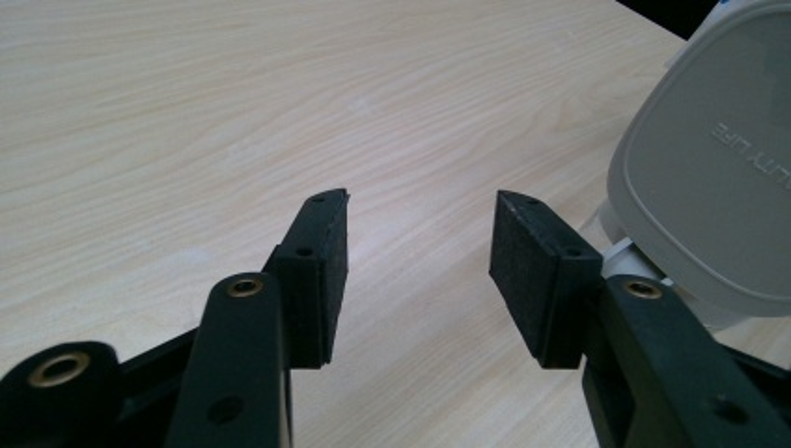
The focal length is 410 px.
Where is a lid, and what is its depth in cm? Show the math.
Location: (698, 182)
Opposite edges: (699, 40), (699, 297)
Size in the image = 297 - 40 = 257 px
True size ≈ 8.1 cm
Depth = focal length · true size / size in the image = 410 · 8.1 / 257 = 12.9 cm
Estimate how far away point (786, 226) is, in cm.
10.9
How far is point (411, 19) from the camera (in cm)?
41.7
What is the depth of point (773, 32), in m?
0.097
